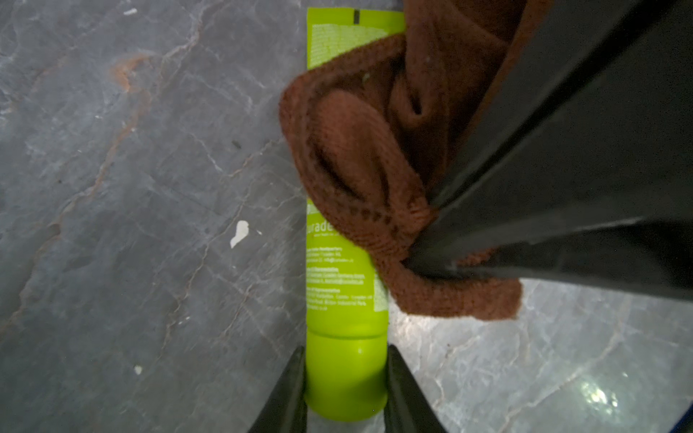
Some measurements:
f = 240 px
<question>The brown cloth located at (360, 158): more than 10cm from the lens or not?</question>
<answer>no</answer>
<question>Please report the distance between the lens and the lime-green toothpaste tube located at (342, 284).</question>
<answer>Somewhere near 7.8cm.</answer>
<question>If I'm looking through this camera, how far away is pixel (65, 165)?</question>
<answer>Approximately 10.3cm.</answer>
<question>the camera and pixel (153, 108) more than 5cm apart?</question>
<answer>yes</answer>
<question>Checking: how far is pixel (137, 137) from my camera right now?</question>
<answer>Looks like 10.5cm.</answer>
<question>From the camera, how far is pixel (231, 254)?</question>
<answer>The camera is 10.4cm from pixel (231, 254).</answer>
